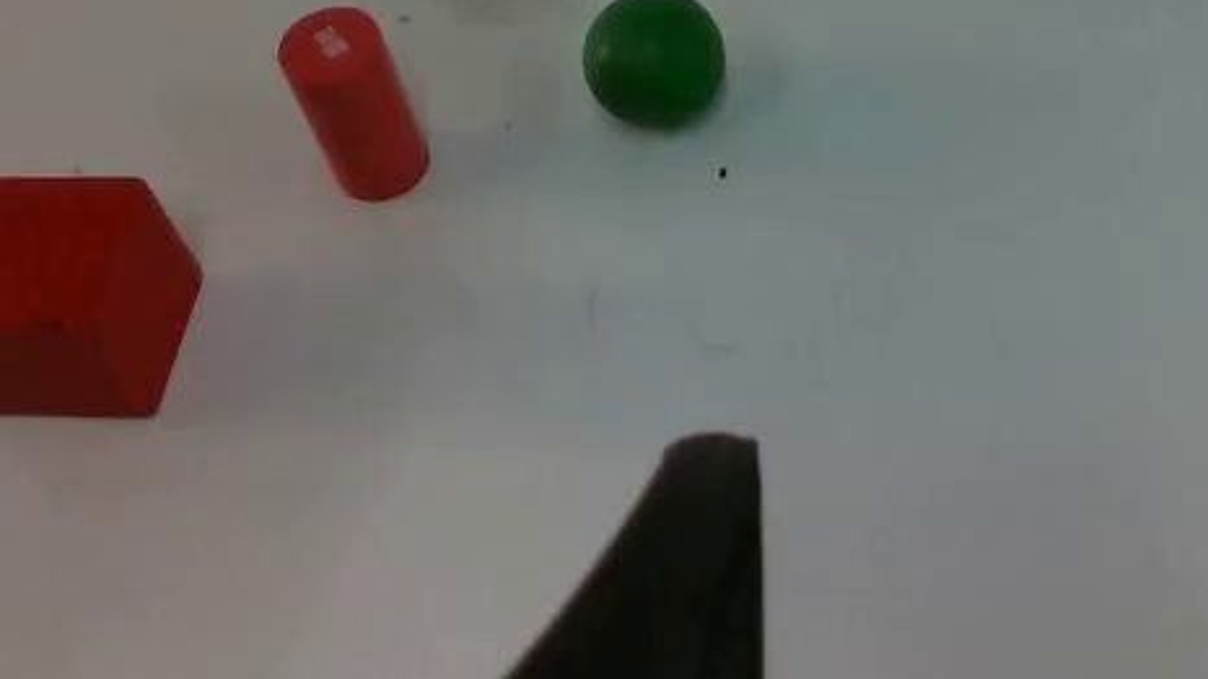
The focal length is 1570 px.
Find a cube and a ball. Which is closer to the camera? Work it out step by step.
Cube: at (84, 294), depth ≈ 41.0 cm
Ball: at (654, 58), depth ≈ 47.4 cm
Compare the depths: 41.0 < 47.4
Closer to the camera: cube
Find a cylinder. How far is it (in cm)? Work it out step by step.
Location: (353, 102)
Endpoints: (309, 124), (402, 84)
Size in pixels = √((402 - 309)² + (124 - 84)²) = 101 px
Physical size ≈ 2.8 cm
Distance = focal length × physical size / size in pixels = 1570 × 2.8 / 101 = 43.5 cm
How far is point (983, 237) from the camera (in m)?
0.469
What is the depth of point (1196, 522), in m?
0.409
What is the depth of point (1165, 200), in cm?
47.5
